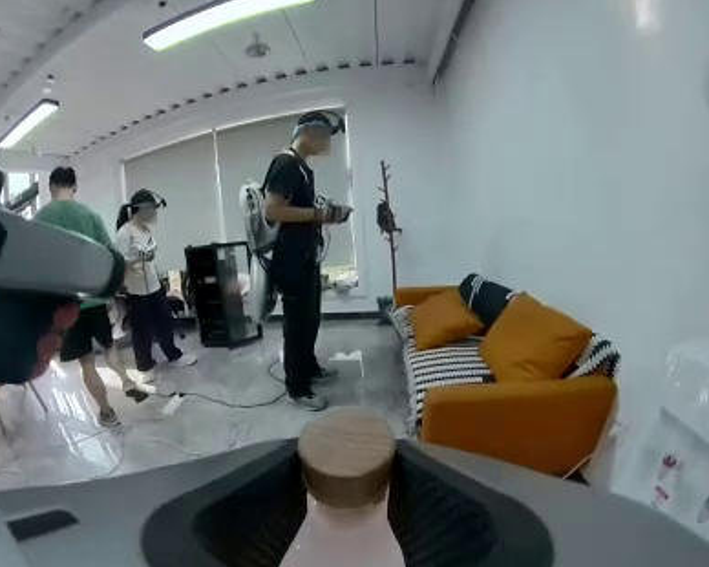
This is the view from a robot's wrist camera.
**In this picture, how far from the camera is the surface at (163, 213)? A rough figure will do.**
Looks like 3.4m.

**Which of the surface at (466, 264) and the surface at (198, 97) is at the greater distance from the camera?**
The surface at (198, 97) is the more distant one.

**which one is more distant the surface at (505, 150) or the surface at (243, 77)**
The surface at (243, 77) is the farther one.

**What's the depth of the surface at (247, 85) in this frame? A rough figure will do.**
Maybe 2.8m.

**Find the distance between the surface at (165, 108) and the camera. A rough figure will do.**
I'd say 2.8m.

